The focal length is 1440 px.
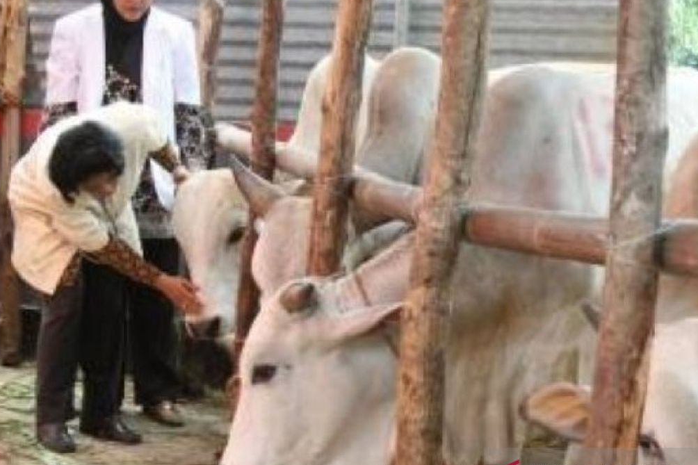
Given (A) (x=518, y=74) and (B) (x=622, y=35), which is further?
(A) (x=518, y=74)

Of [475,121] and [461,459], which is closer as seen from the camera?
[475,121]

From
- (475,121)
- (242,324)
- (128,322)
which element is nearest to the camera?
(475,121)

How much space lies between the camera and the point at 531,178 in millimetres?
3856

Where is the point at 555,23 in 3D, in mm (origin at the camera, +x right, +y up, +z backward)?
(1021, 1033, -7091)

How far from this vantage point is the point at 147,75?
19.8ft

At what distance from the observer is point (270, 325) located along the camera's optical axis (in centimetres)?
341

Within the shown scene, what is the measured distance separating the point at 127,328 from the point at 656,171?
4.14m

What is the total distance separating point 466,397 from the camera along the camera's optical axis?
12.3ft

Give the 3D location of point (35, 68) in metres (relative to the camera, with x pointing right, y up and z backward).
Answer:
(-1.67, 0.88, -7.67)

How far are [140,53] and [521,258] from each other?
277 cm

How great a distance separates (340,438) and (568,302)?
0.75 m

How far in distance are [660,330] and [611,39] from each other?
463cm

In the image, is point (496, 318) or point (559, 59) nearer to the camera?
point (496, 318)

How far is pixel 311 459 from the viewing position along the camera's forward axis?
11.3ft

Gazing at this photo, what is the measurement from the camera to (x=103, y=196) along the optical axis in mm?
5344

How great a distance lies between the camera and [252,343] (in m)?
3.41

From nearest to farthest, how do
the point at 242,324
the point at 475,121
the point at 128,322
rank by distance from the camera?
the point at 475,121, the point at 242,324, the point at 128,322

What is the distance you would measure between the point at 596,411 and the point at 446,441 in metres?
1.54

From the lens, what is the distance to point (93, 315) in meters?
5.62

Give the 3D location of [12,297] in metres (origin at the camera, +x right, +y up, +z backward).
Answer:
(-1.69, -0.32, -7.21)

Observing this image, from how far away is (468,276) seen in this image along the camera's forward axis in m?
3.70

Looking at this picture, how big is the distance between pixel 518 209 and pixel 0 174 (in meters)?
4.92
